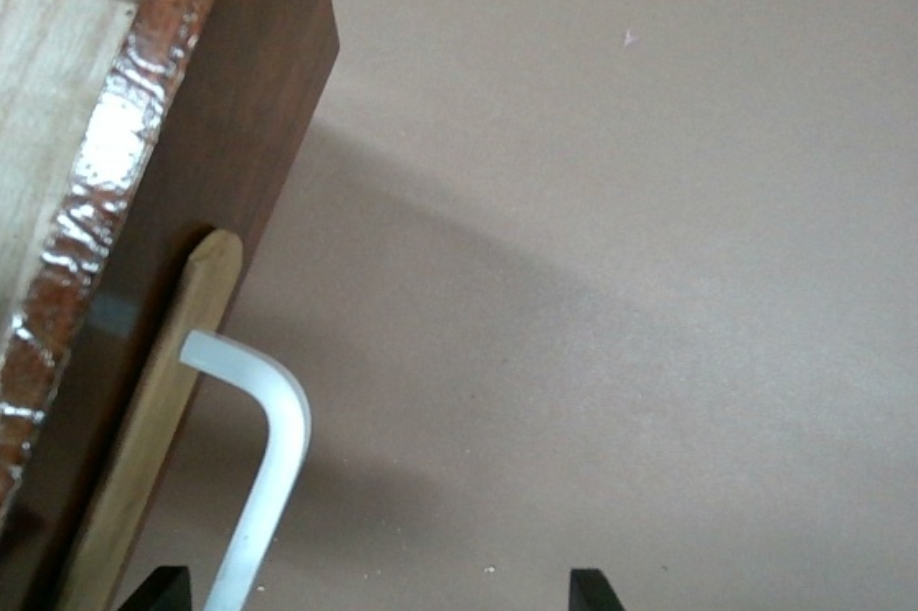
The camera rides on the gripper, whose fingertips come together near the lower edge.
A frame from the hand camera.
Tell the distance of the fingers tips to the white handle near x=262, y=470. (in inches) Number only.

2.4

